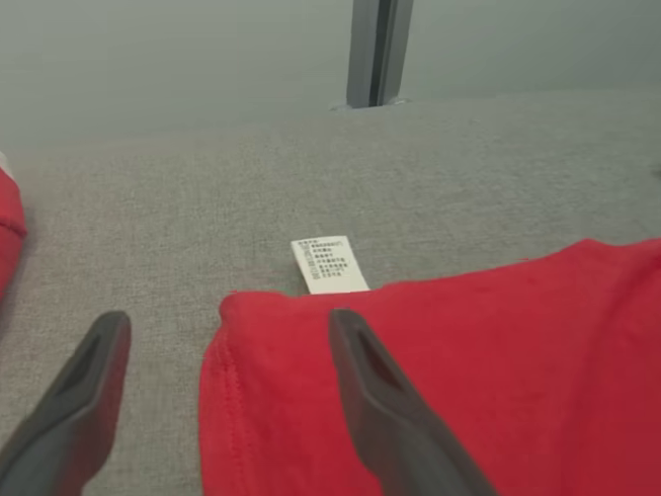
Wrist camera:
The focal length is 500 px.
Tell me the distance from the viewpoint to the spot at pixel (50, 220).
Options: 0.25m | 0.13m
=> 0.25m
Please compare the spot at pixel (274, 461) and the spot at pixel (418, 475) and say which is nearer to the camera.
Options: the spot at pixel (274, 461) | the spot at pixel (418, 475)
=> the spot at pixel (418, 475)
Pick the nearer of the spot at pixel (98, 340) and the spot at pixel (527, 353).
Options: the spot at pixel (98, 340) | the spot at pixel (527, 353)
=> the spot at pixel (98, 340)
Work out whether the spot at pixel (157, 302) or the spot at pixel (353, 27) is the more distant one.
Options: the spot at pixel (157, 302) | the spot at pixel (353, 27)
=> the spot at pixel (353, 27)
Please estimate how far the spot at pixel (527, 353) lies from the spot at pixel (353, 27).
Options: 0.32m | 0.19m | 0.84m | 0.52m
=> 0.52m
